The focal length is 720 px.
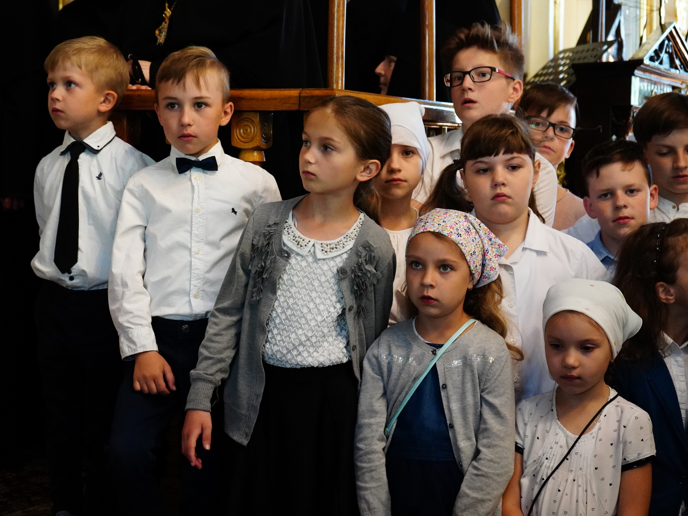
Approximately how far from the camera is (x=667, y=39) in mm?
5087

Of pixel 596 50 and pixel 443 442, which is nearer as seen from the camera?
pixel 443 442

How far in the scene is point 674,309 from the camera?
234cm

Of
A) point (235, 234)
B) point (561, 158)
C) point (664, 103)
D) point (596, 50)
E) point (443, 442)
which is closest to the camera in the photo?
point (443, 442)

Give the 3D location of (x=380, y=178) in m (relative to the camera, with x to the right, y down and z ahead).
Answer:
(0.13, -0.28, 2.58)

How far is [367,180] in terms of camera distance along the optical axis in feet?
7.63

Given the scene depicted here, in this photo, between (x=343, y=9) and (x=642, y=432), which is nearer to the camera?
(x=642, y=432)

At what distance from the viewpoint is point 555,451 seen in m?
2.04

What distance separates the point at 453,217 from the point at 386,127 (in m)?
0.40

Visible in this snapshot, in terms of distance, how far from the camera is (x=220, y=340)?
220cm

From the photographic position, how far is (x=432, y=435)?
6.67 feet

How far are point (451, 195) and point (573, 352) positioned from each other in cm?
82

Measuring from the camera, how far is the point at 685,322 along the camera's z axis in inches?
92.2

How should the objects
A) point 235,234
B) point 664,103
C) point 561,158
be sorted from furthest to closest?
point 561,158 → point 664,103 → point 235,234

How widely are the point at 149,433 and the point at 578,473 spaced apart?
4.25ft

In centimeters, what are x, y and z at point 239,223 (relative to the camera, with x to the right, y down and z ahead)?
(-35, -12, 242)

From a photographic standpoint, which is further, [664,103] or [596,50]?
[596,50]

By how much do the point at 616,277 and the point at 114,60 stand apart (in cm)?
193

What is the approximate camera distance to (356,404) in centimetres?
218

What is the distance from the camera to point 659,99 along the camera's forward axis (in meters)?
2.93

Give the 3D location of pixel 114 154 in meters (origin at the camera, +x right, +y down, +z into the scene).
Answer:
(-0.82, -0.37, 2.60)

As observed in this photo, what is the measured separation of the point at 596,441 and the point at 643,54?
347cm

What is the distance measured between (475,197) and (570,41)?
4.52 meters
